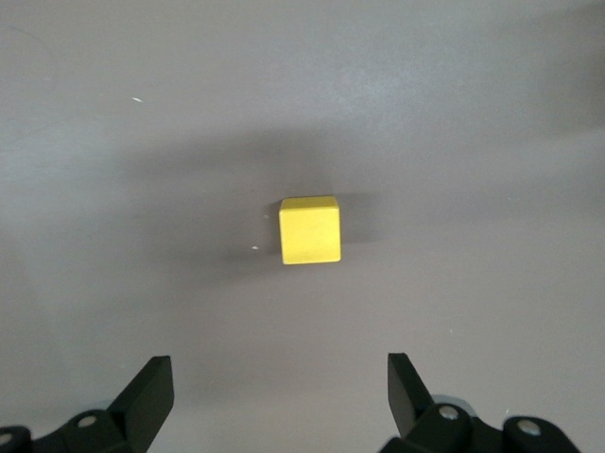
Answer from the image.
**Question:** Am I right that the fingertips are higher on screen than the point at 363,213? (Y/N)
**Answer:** N.

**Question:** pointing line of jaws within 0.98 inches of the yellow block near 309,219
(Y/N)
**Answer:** N.

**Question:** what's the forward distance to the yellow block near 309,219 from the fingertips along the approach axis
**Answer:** 5.8 inches.

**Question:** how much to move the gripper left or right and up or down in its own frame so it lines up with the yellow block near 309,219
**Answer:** Right: 0.6 inches / up: 2.0 inches.

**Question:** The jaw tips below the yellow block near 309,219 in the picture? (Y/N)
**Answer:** Y.

